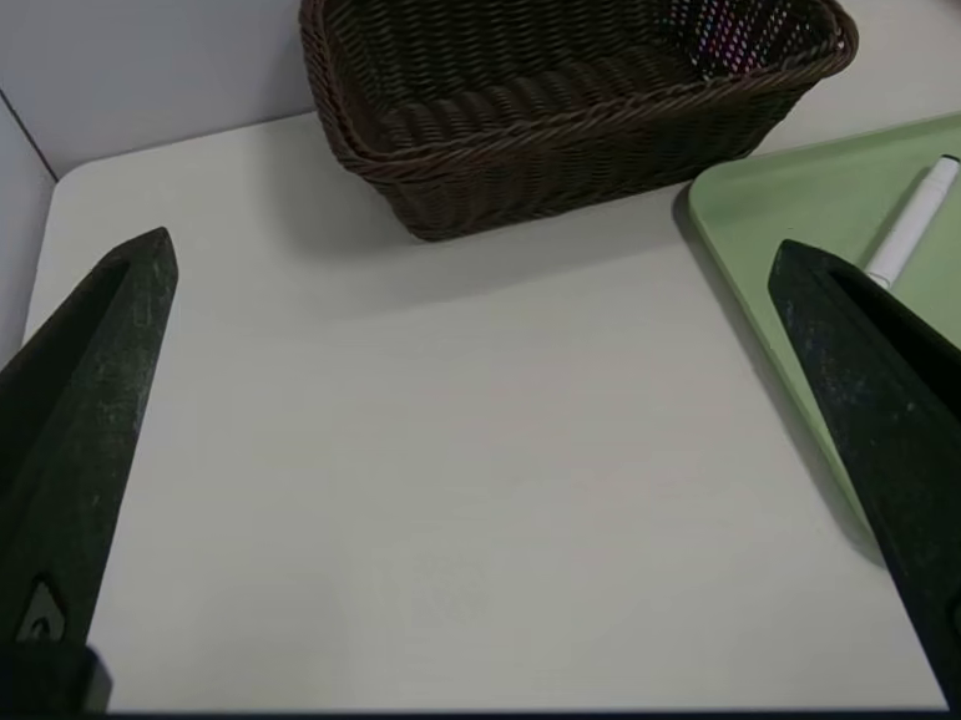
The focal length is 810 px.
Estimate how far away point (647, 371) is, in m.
0.427
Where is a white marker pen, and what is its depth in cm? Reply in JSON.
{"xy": [945, 171], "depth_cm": 46.5}
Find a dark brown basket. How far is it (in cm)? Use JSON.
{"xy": [575, 59], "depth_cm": 59.4}
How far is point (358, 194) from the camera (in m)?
0.556
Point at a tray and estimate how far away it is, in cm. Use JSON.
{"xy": [818, 193], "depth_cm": 48.8}
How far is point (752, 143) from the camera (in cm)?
49.5
